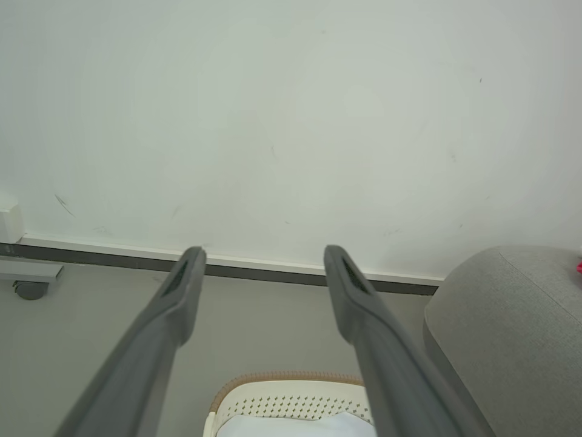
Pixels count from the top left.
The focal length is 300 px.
the spot at column 227, row 362 range from camera - 24 in
the wall at column 257, row 121 range from camera - 25 in
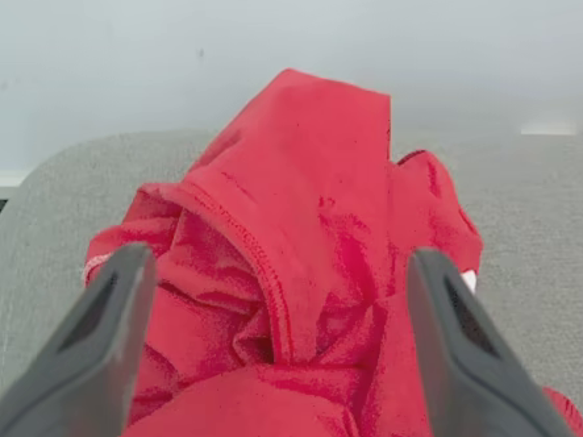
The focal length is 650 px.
the spot at column 573, row 46 range from camera - 24 in
the spot at column 386, row 44 range from camera - 23 in
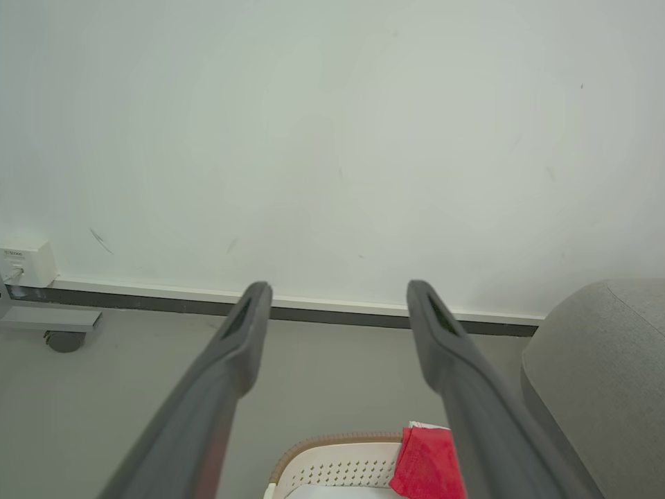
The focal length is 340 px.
the spot at column 652, row 444 range from camera - 16 in
the spot at column 368, row 255 range from camera - 30 in
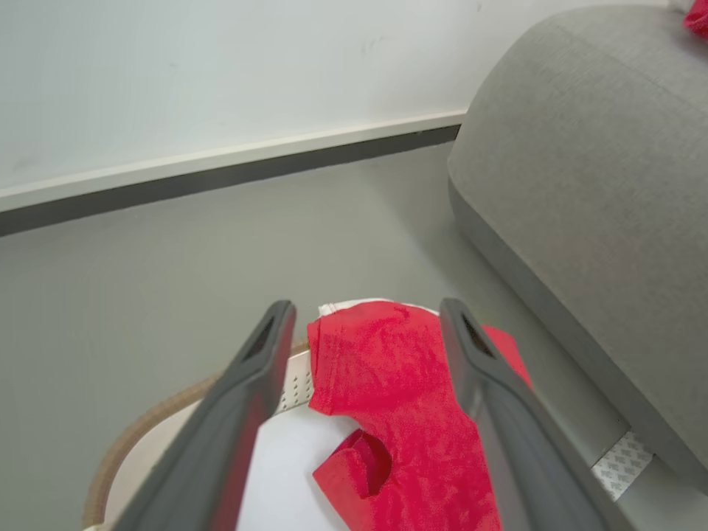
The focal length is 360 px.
the spot at column 434, row 118 range from camera - 29 in
the basket at column 129, row 443 range from camera - 9 in
